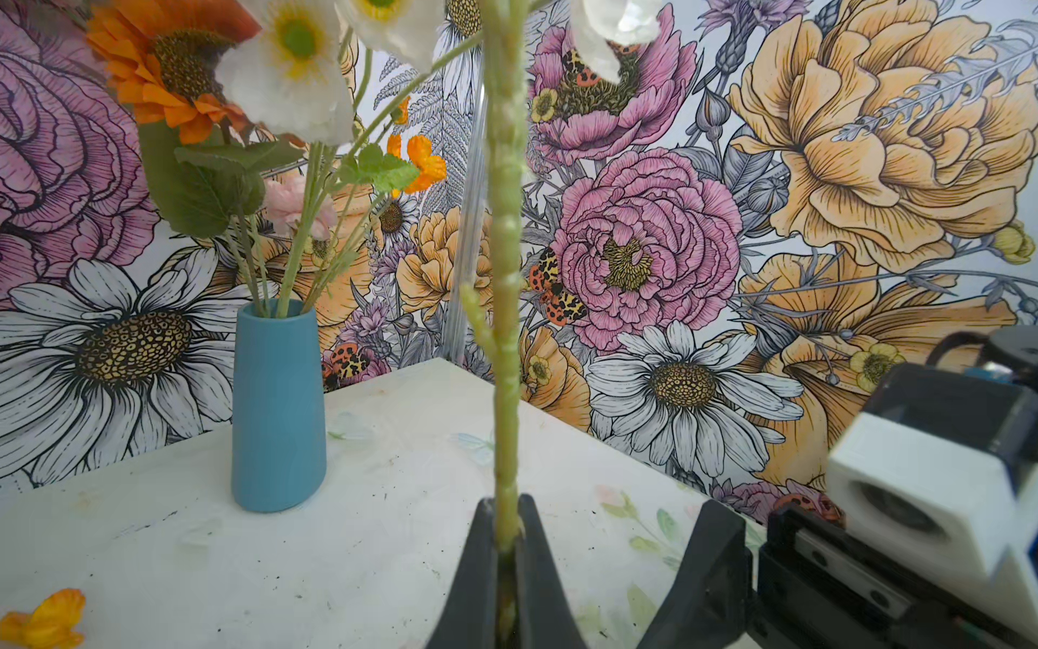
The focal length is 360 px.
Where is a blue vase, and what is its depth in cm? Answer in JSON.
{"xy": [279, 461], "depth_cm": 39.8}
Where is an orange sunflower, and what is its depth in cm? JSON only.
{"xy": [160, 41], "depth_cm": 19.6}
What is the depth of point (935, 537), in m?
0.104
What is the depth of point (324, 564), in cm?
37.0
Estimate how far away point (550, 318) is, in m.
0.789
